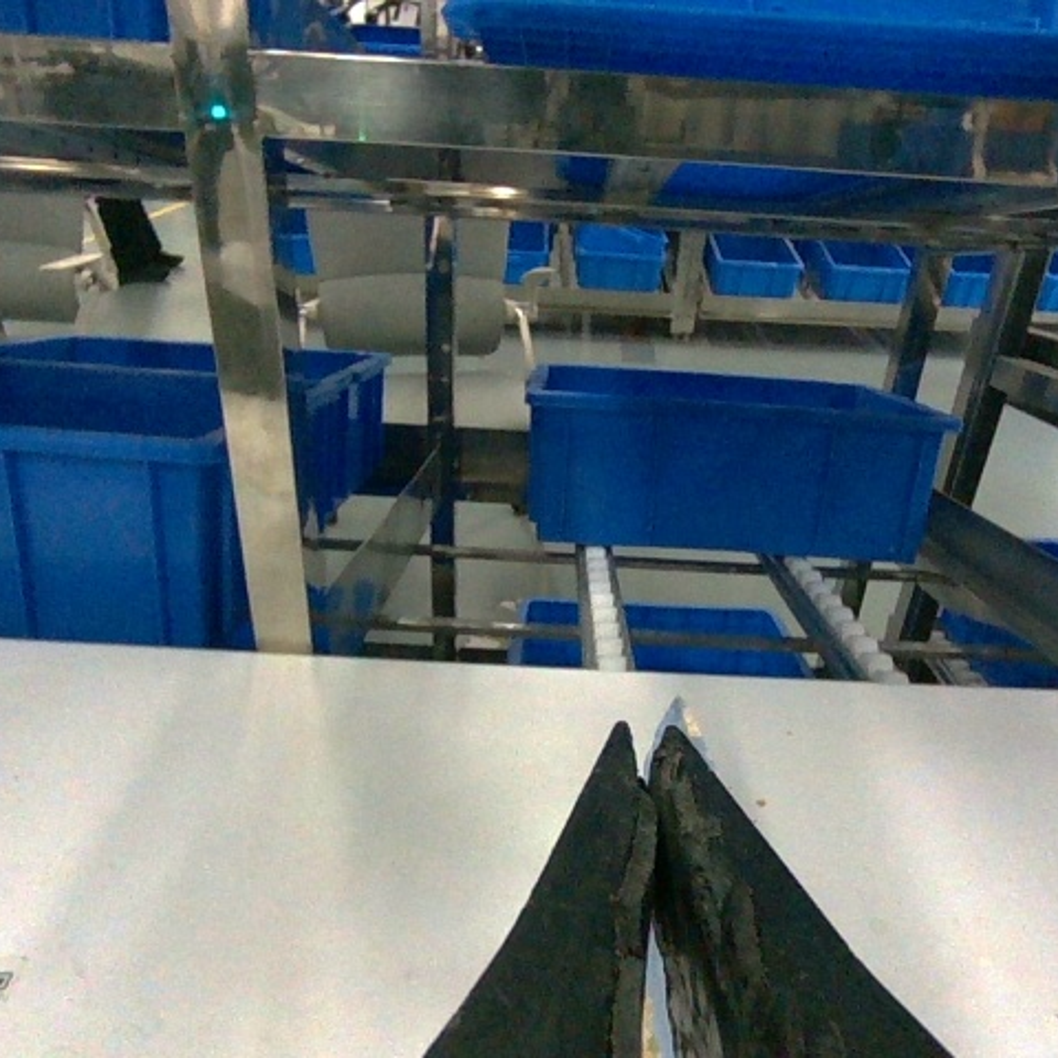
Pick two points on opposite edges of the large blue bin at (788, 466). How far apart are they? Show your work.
True size ≈ 43.4 cm
Opposite edges: (532, 452), (933, 474)
Size in pixels = √((933 - 532)² + (474 - 452)²) = 402 px
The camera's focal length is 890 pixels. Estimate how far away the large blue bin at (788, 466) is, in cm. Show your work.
Depth = focal length · true size / size in pixels = 890 · 43.4 / 402 = 96.1 cm
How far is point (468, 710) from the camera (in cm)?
52.8
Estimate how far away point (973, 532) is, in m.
1.00
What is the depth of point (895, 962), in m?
0.40
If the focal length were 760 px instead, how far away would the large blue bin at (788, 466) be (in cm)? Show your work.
Depth = focal length · true size / size in pixels = 760 · 43.4 / 402 = 82.0 cm
